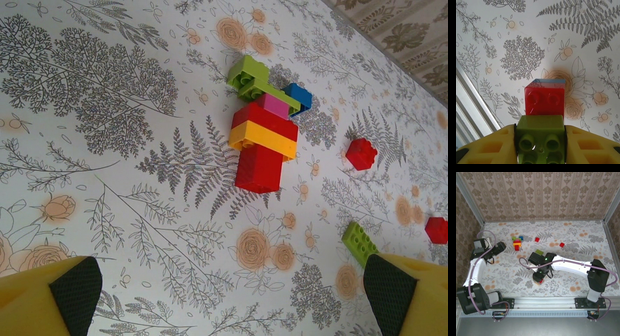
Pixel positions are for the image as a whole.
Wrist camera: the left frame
Tell me which of the loose green brick located at (360, 243) and point (88, 204) sits nearer to the lens.
=> point (88, 204)
Please report the distance between the lens and point (123, 108). [inches] Number only.
=> 9.2
which one is more distant point (51, 307) or point (354, 194)
=> point (354, 194)
Find the depth of point (45, 207). [inches] Number only.
=> 7.6
Would point (403, 128) be more than 30 inches from the camera in this shot?
=> no
What's the 3D distance the loose green brick located at (360, 243) to point (51, 307), in inches? Number only.
=> 13.8
